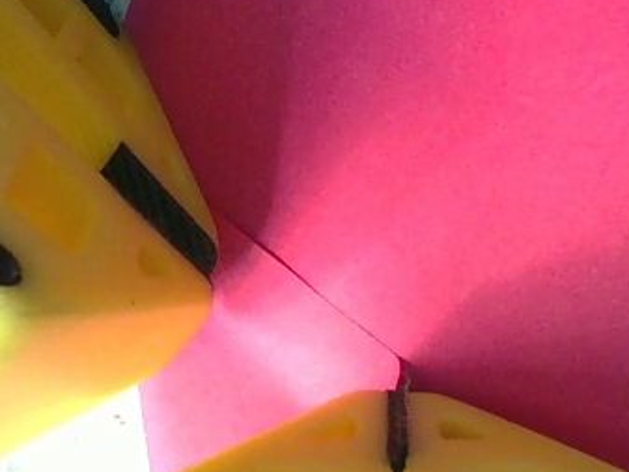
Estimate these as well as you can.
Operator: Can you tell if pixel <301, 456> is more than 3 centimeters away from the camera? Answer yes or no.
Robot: yes
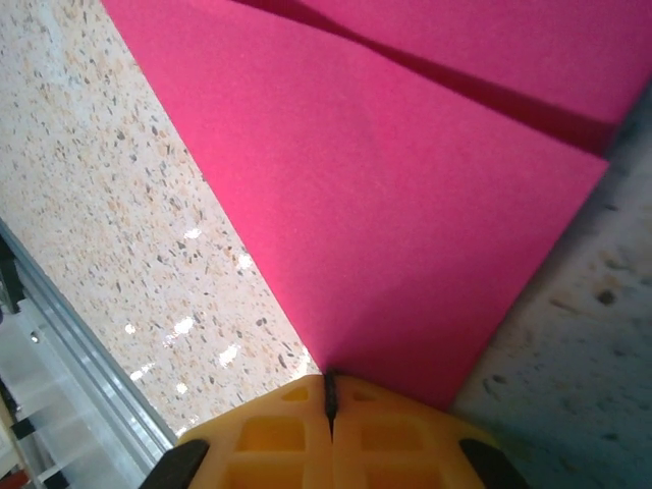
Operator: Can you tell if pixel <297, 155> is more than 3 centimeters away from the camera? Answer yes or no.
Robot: yes
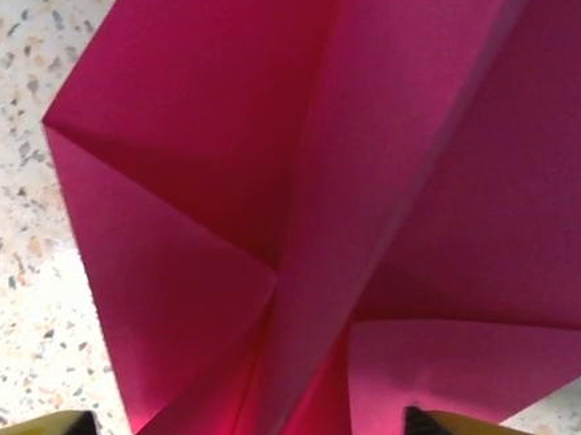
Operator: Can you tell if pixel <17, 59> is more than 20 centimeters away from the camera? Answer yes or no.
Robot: no
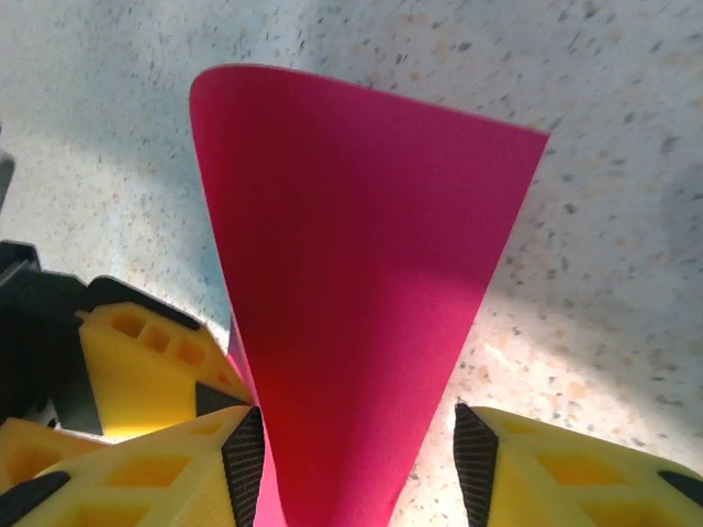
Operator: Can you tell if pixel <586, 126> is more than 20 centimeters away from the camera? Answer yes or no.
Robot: no
